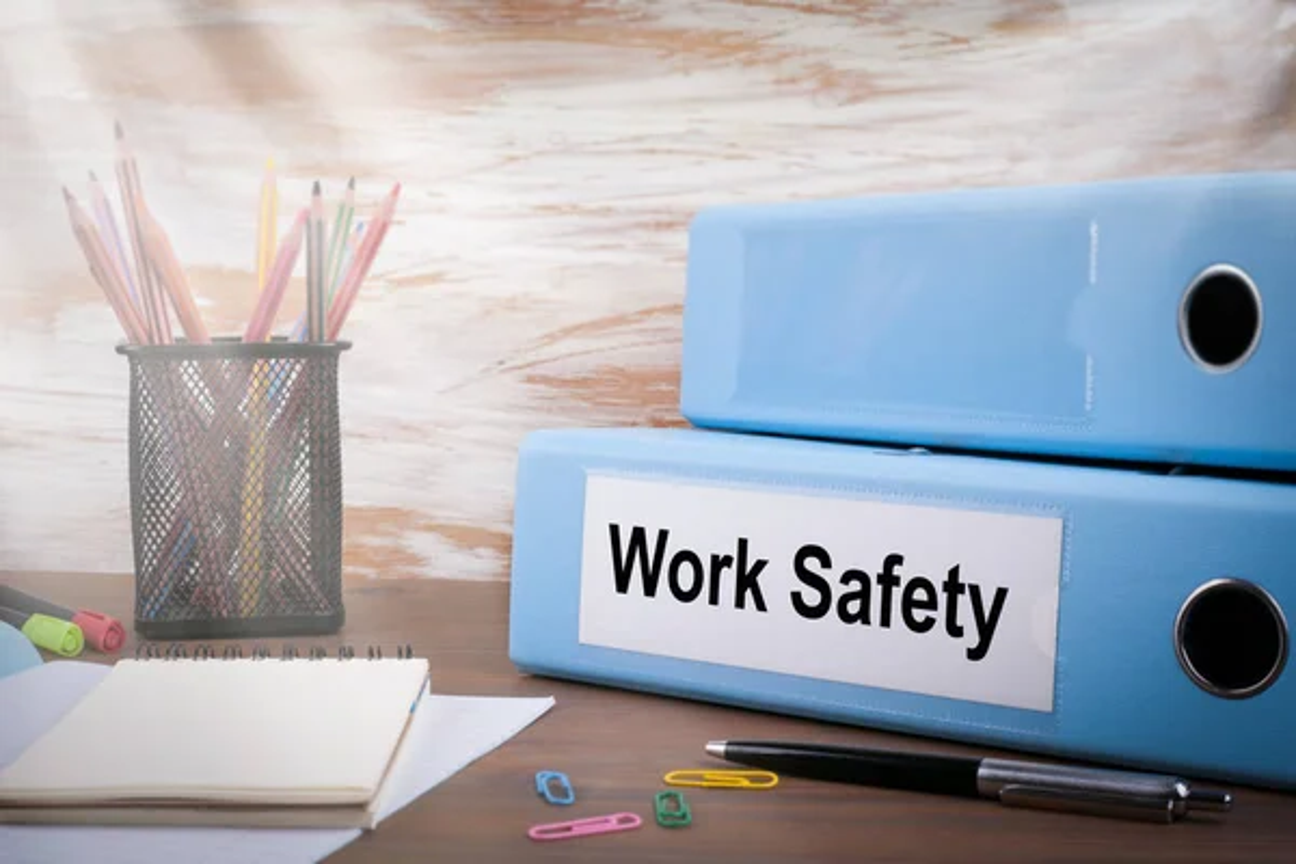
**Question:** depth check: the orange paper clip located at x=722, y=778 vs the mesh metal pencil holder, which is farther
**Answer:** mesh metal pencil holder

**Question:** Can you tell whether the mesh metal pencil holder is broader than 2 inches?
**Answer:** yes

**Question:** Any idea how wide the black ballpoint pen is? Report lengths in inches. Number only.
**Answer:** 0.4

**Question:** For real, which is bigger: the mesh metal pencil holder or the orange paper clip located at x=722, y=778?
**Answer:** mesh metal pencil holder

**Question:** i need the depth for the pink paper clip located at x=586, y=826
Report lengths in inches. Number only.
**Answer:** 18.7

